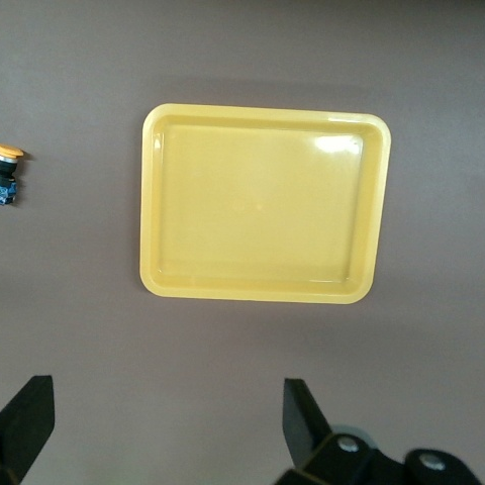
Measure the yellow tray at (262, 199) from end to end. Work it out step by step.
Real span ≈ 33.1 cm
Opposite edges: (142, 199), (381, 209)
Span in pixels = √((381 − 142)² + (209 − 199)²) = 239 px
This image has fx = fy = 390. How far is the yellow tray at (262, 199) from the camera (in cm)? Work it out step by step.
Distance from the camera = focal length × real span ÷ span in pixels = 390 × 33.1 ÷ 239 = 54.0 cm
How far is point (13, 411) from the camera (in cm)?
12.1
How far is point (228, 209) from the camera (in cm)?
56.5
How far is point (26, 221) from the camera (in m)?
0.57
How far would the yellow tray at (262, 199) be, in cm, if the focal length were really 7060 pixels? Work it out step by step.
Distance from the camera = focal length × real span ÷ span in pixels = 7060 × 33.1 ÷ 239 = 977.8 cm
